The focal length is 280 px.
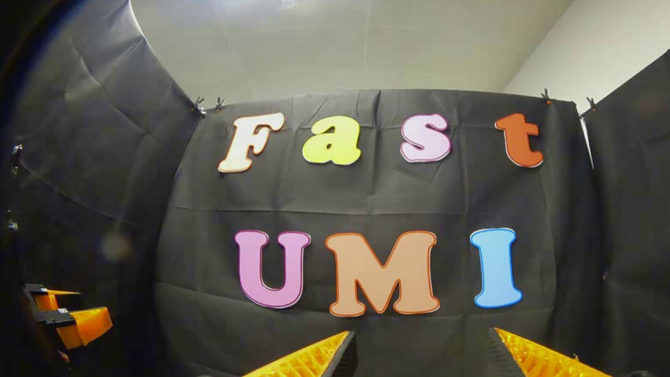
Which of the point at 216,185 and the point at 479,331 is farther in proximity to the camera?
the point at 216,185

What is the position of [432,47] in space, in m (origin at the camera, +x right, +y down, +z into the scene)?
(0.829, -1.620, 2.405)

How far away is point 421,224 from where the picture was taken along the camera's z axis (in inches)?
37.41

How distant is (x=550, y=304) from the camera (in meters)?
0.70

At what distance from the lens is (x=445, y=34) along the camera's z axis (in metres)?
2.22

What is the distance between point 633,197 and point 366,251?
114.4cm

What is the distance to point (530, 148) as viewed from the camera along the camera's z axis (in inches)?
39.83

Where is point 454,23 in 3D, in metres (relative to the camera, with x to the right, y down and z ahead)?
(0.929, -1.789, 2.071)

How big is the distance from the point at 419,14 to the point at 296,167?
6.670 ft

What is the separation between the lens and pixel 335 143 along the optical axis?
1219 millimetres

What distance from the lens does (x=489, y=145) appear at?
1.06 meters

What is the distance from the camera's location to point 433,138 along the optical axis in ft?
3.66

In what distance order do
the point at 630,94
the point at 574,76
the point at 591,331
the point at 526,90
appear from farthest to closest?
the point at 526,90
the point at 574,76
the point at 630,94
the point at 591,331

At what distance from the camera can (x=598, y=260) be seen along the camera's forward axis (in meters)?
0.75

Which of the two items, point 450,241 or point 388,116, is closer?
point 450,241

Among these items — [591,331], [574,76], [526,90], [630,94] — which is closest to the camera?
[591,331]

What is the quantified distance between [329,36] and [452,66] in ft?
4.34

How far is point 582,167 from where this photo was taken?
0.91m

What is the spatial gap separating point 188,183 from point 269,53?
6.042 feet

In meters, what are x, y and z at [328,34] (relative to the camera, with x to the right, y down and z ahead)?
(-0.166, -1.597, 2.286)

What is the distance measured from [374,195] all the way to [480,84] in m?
2.69

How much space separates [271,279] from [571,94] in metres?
2.34

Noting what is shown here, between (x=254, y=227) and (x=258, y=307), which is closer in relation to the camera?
(x=258, y=307)
